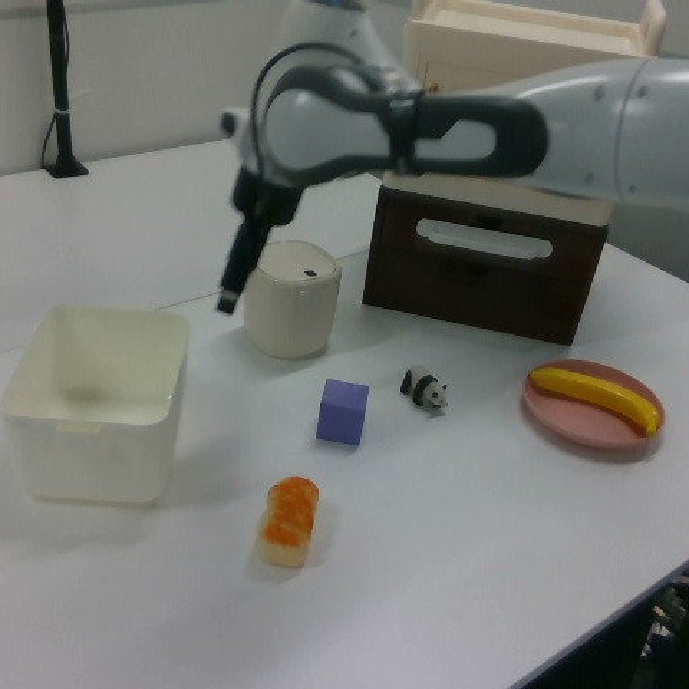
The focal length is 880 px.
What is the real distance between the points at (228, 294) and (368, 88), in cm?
29.8
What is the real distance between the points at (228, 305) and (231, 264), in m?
0.064
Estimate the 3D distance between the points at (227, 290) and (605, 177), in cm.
44.2
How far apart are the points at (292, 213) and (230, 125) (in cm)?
11.5
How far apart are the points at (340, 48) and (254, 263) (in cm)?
25.3
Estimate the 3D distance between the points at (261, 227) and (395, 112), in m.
0.272
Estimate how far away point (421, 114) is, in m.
0.697
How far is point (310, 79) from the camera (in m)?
0.747
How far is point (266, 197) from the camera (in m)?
0.923
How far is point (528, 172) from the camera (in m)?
0.684
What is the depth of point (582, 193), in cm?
69.8
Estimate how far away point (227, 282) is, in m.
0.946
